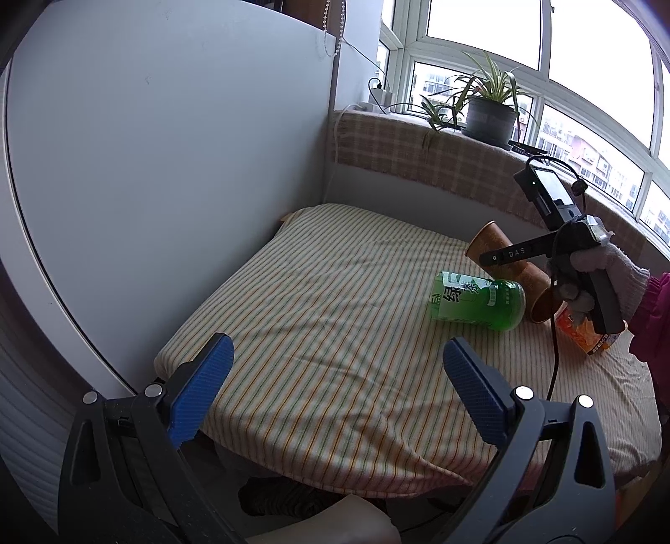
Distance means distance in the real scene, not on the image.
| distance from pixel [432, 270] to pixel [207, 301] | 32.4 cm. |
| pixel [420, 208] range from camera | 57.4 cm. |
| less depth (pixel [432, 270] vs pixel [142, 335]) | Pixel [142, 335]. |
